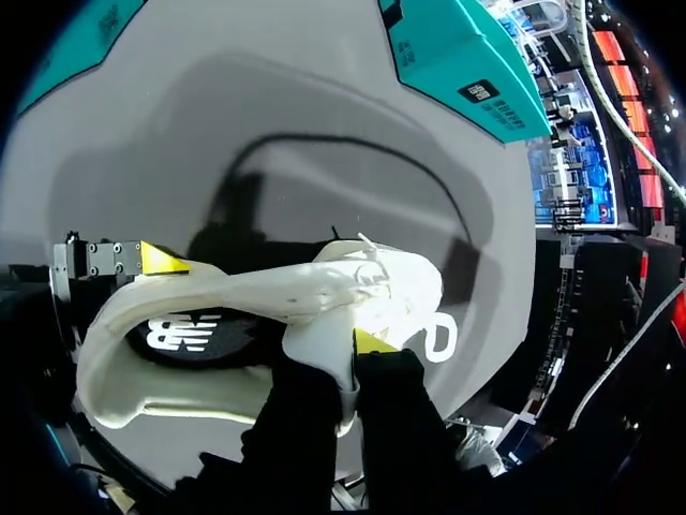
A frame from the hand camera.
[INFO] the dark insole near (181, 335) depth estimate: 4.5 inches.
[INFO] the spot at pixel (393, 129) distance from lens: 9.7 inches.
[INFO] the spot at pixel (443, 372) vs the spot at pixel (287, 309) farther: The spot at pixel (443, 372).
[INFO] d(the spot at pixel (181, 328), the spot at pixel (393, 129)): 11.4 inches.
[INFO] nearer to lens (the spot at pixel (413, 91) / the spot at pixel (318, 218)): The spot at pixel (318, 218).
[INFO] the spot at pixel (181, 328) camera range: 4.4 inches.
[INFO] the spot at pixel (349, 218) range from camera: 8.7 inches.
